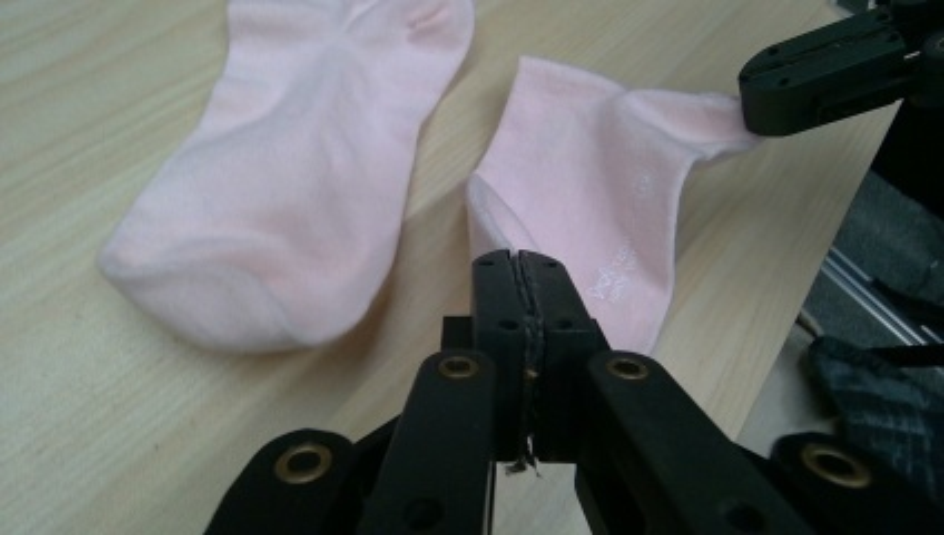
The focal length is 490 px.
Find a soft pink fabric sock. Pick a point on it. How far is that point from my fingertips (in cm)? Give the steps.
Where the fingertips would meet: pixel (513, 299), depth ~ 11.4 cm
Soft pink fabric sock: pixel (250, 248), depth ~ 15.2 cm
Forward = object depth - fingertip depth = 15.2 - 11.4 = 3.8 cm
Right of the fingertips ~ -8.0 cm
Down from the fingertips ~ -1.4 cm
Total distance = sqrt(forward**2 + right**2 + down**2) = sqrt(3.8**2 + (-8.0)**2 + (-1.4)**2) = 9.0 cm
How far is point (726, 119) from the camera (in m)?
0.167
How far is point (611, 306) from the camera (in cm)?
16.4
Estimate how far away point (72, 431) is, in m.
0.123
